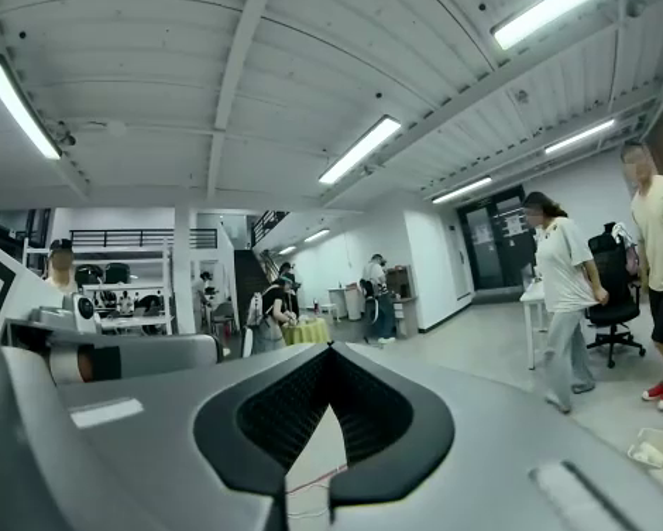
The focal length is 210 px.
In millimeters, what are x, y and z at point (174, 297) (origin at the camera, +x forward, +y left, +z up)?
(2601, 2187, -492)

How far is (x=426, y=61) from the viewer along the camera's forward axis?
1.199 meters

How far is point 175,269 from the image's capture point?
102.66 inches

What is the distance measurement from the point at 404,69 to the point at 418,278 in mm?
3294

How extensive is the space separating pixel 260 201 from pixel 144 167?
1.790m

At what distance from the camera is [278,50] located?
3.421 feet

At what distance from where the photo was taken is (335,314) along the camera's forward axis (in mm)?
5237

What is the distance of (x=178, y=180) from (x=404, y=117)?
3.048 meters

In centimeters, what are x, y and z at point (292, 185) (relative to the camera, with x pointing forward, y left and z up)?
(328.2, 64.1, 129.5)

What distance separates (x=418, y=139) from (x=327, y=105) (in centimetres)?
109.4

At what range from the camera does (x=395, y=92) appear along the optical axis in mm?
1563

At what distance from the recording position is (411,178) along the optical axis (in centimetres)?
358.8

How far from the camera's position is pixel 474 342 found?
273.3cm

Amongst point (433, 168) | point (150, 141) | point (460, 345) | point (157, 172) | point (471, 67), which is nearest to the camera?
point (471, 67)

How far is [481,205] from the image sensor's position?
4.446 meters

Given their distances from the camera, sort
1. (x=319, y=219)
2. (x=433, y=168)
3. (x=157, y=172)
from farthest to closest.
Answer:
(x=319, y=219) → (x=433, y=168) → (x=157, y=172)

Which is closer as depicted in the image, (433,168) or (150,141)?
(150,141)

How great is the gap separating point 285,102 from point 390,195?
2.975 meters

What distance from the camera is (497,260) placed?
433.2 centimetres

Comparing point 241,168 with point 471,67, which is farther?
point 241,168

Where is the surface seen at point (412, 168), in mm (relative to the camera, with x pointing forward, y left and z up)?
(3210, -1375, 1607)

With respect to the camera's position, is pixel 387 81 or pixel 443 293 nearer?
pixel 387 81

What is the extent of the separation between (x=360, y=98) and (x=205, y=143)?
170.7 centimetres
